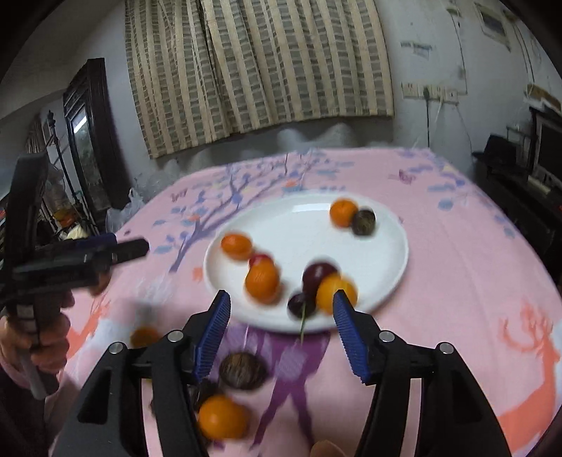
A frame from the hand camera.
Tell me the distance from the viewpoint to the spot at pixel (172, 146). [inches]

41.8 inches.

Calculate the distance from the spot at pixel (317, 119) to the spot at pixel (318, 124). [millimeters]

29 millimeters.

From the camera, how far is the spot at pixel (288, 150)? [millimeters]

1079 millimeters.

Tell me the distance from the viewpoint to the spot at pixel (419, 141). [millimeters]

878 millimeters.

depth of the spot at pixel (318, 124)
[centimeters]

96.5 centimeters.

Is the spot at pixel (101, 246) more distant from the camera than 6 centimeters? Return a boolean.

True

